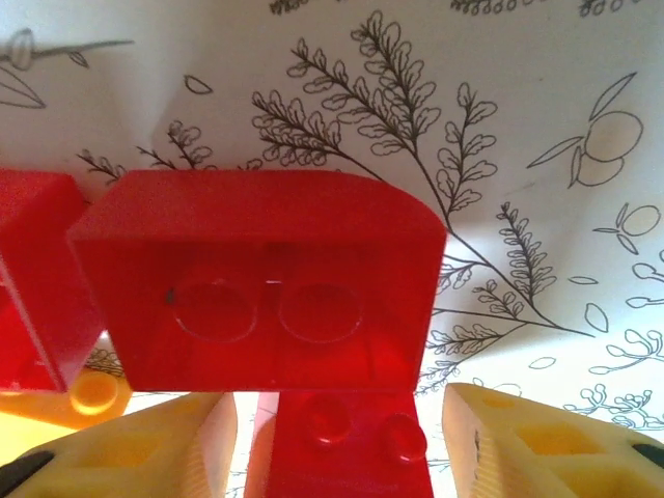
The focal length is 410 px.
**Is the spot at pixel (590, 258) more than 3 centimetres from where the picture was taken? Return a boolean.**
True

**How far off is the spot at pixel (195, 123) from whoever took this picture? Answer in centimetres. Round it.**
7 centimetres.

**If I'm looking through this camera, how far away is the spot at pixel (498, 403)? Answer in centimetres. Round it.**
8 centimetres.

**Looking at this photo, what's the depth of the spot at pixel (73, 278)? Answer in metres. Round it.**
0.06 metres.

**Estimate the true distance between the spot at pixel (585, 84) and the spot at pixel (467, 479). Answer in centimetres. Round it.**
7 centimetres.

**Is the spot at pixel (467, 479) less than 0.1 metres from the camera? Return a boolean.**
True

